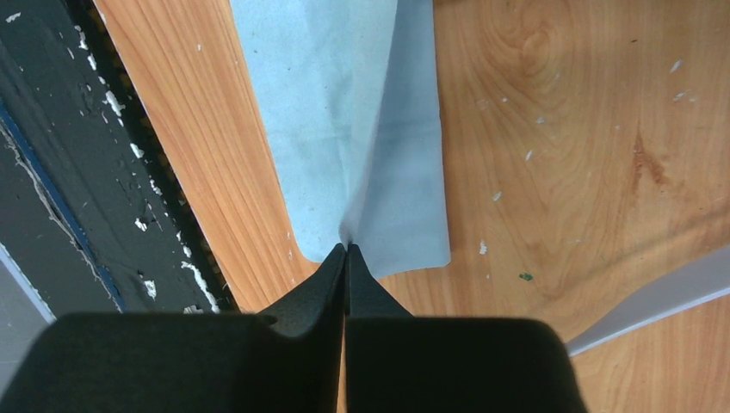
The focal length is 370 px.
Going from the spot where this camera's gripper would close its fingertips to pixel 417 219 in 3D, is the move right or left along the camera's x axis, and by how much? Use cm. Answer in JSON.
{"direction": "right", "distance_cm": 3.0}

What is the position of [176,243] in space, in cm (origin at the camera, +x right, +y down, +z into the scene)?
(-10.1, 2.1, 20.0)

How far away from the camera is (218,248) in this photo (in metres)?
0.196

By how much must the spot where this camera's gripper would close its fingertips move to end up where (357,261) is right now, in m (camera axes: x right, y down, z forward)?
(0.005, -0.001, -0.027)

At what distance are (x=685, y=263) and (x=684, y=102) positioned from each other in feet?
0.231

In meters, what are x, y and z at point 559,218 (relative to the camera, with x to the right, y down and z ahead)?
(0.085, 0.006, 0.157)

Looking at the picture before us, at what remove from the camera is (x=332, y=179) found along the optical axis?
16.8cm

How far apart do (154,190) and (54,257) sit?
88 mm

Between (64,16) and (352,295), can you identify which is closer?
(352,295)

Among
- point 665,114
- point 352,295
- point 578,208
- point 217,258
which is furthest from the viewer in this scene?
point 217,258

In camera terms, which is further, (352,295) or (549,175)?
(549,175)

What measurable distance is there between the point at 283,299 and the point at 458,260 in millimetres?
107

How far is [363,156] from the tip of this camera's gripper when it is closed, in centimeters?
4.0

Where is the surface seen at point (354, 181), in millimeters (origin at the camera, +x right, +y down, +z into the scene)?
(-3, -10, 158)

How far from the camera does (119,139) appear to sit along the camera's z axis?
0.584 feet

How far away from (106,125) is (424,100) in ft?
0.494

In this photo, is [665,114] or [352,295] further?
[665,114]

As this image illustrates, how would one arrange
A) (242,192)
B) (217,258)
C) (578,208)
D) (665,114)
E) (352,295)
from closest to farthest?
1. (352,295)
2. (665,114)
3. (578,208)
4. (242,192)
5. (217,258)

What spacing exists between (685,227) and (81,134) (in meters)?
0.276

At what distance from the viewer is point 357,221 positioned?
0.517 ft

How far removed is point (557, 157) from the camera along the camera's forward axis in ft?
0.482

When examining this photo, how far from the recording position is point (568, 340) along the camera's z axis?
0.183 metres

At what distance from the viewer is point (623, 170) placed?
0.145m

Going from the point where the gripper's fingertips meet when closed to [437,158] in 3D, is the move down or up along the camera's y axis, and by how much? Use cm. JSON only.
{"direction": "up", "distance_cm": 3.8}

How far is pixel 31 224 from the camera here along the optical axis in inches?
8.12

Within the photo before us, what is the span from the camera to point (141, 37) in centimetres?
15.5

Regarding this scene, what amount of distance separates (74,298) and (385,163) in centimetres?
21.6
